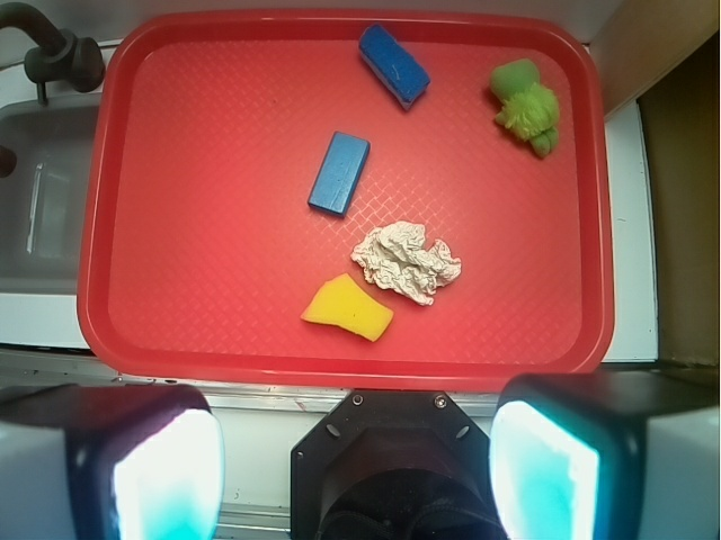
Question: Estimate the true distance between the crumpled white paper wad at (406, 262) and the point at (27, 279). Use a full sentence. Not visible? Then just say "unknown".
Answer: Going straight from the crumpled white paper wad at (406, 262) to the point at (27, 279) covers 351 millimeters.

Question: If you measured straight from the point at (61, 118) to the point at (290, 176) with a ruler, what would you get? Use a full sentence.
Answer: The distance separating the point at (61, 118) and the point at (290, 176) is roughly 253 millimeters.

Question: Give the pixel coordinates of a grey sink basin. Not visible? Then just say "unknown".
Answer: (39, 225)

Question: The grey faucet — depth? Tell me briefly. Not visible? Then just say "unknown".
Answer: The grey faucet is at a depth of 314 millimeters.

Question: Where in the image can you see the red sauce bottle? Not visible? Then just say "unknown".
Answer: unknown

Question: Any green animal in view?
Answer: yes

